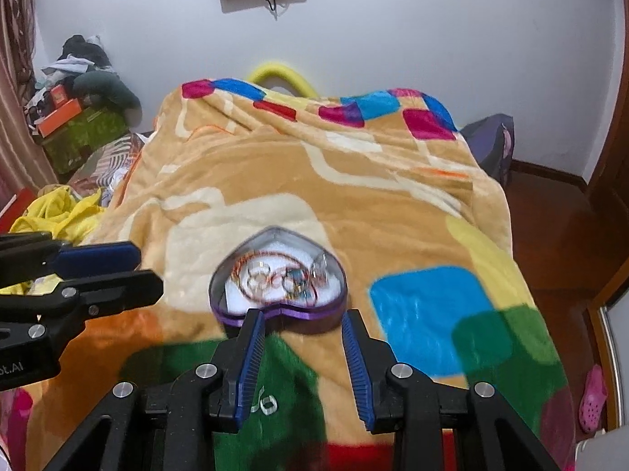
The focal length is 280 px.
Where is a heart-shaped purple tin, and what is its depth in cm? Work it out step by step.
Pixel: (279, 271)
Endpoints: (212, 277), (345, 279)
Apparent size = √((345 − 212)² + (279 − 277)²) = 133 px
Real size ≈ 10.0 cm
Depth = focal length × real size ÷ apparent size = 280 × 10.0 ÷ 133 = 21.1 cm
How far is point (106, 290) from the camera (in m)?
0.102
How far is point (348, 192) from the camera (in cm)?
30.7
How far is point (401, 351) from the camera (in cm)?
17.9
